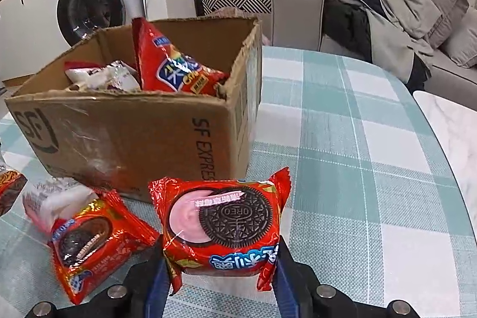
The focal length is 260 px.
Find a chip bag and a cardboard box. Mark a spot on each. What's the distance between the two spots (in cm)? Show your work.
Chip bag: pixel (221, 227), depth ≈ 10.2 cm
Cardboard box: pixel (122, 141), depth ≈ 17.4 cm
Offset across the image ≈ 8.3 cm
Depth offset = 17.4 - 10.2 = 7.2 cm
Distance = √(offset across the image² + depth offset²) = √(8.3² + 7.2²) = 11.0 cm
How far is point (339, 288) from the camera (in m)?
0.17
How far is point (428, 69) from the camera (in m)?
0.81
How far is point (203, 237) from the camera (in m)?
0.10
